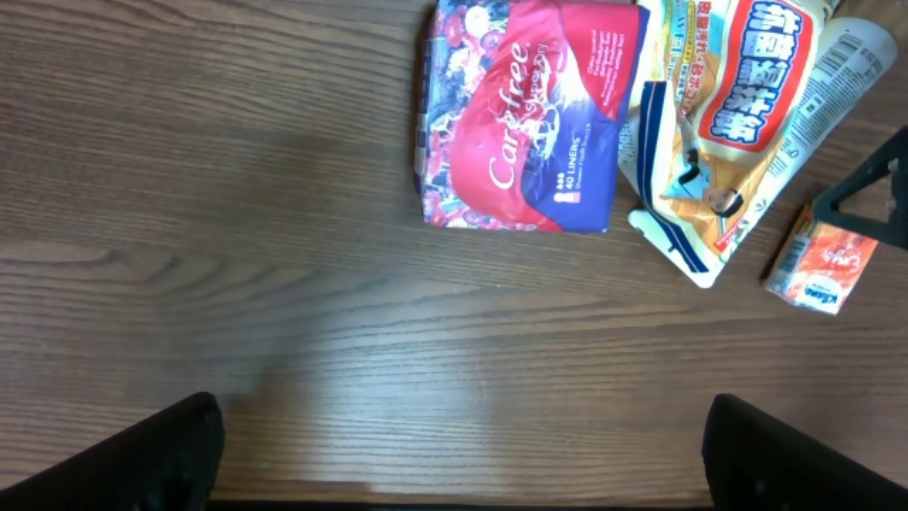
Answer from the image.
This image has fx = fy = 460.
> Along the hand's own axes, what displacement gets it to the barcode located at x=837, y=56? (in mm)
Estimate: 237 mm right, 60 mm up and 238 mm forward.
> Left/right offset of the small orange packet located at x=825, y=256 with respect to the end effector? (in mm)
I'd say 279 mm right.
